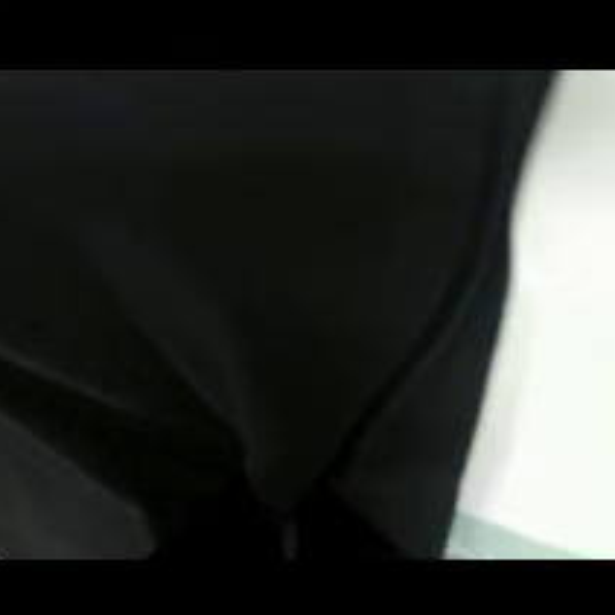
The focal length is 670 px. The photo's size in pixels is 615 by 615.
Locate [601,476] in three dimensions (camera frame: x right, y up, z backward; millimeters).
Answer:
(87, -50, -200)

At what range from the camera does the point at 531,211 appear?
182 millimetres

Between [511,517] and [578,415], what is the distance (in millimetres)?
46

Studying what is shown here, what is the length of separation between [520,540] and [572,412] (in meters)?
0.05

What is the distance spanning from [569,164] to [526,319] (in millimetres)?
44

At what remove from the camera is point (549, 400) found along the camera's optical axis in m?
0.20

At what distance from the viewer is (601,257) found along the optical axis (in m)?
0.18

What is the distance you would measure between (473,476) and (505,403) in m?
0.03

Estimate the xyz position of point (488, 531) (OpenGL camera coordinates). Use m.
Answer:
(0.061, -0.077, -0.227)

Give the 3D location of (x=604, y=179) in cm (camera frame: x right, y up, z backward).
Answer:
(7.2, 3.1, -16.9)

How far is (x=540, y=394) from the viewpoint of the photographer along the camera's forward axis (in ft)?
0.66

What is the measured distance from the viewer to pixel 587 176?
0.17 metres

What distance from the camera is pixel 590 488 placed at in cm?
20.3

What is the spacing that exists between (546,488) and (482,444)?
0.075ft

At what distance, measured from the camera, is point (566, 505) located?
208mm

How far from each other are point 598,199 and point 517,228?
0.070 ft

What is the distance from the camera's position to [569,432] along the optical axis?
0.20 metres

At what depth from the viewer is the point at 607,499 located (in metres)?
0.20
